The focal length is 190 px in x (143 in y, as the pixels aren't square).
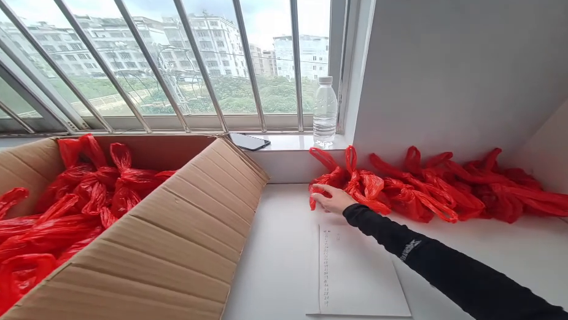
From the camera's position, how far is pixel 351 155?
0.536 m

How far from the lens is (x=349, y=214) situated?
0.336m

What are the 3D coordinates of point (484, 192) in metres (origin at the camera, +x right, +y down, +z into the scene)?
(0.553, 0.114, 0.446)

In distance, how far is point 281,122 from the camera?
0.782 meters

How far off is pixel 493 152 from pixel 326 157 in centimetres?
51.9

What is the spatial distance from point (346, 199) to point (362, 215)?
61 mm

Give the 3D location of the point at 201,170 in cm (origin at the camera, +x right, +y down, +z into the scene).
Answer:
(-14.7, 2.6, 38.1)

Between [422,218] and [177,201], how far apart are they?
1.693 feet

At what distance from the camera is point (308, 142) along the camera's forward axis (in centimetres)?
73.1

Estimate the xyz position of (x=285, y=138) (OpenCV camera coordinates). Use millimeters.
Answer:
(9, -100, 710)

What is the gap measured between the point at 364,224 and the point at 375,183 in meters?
0.173

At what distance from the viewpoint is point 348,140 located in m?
0.607

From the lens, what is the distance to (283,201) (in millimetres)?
551

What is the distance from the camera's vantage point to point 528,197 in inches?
13.82

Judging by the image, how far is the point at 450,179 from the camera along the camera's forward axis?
0.502 meters

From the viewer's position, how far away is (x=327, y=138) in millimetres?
563
